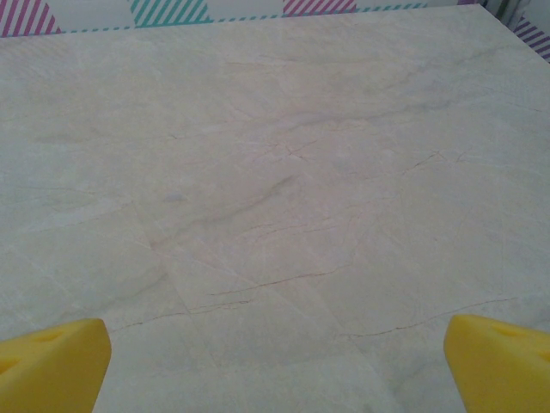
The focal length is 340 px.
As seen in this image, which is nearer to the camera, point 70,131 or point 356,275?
point 356,275

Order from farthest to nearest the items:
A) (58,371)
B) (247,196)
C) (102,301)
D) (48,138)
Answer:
(48,138), (247,196), (102,301), (58,371)

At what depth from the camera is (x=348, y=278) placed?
0.17m

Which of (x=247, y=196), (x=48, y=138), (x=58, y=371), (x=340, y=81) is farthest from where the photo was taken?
(x=340, y=81)

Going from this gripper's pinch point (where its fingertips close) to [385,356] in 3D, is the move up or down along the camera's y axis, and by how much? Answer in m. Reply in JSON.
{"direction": "down", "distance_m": 0.031}

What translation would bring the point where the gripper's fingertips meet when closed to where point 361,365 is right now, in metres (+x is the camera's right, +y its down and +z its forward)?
(0.038, 0.034, 0.054)

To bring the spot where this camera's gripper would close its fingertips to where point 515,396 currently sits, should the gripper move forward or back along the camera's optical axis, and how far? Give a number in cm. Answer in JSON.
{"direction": "back", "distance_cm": 2.5}

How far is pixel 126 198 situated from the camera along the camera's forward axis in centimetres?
21.3

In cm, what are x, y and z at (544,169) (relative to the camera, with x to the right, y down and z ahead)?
(17.6, -2.4, 21.6)

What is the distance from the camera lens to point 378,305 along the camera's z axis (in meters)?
0.16

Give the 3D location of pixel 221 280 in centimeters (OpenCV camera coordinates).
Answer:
(-2.6, 3.7, 17.5)

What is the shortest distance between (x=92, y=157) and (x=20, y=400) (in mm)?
205

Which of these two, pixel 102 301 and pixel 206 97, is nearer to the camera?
pixel 102 301

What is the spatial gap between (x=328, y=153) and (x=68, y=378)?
7.61 inches

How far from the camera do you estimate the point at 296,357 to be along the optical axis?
0.491ft

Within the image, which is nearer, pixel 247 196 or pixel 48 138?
pixel 247 196

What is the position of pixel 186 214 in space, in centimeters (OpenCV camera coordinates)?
(-5.0, 0.4, 20.3)

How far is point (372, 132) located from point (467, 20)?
22.7cm

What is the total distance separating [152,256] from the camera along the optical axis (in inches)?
7.29

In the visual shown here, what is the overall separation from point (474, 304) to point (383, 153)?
0.11 m

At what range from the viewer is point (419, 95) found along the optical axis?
27.2cm

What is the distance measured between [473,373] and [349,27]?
0.36 metres

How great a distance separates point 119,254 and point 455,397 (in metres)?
0.18

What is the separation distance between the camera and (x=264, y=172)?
22.2 centimetres

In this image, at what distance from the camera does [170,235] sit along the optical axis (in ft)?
0.64

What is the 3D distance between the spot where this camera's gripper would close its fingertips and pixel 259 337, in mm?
68

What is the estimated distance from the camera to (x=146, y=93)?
0.29m
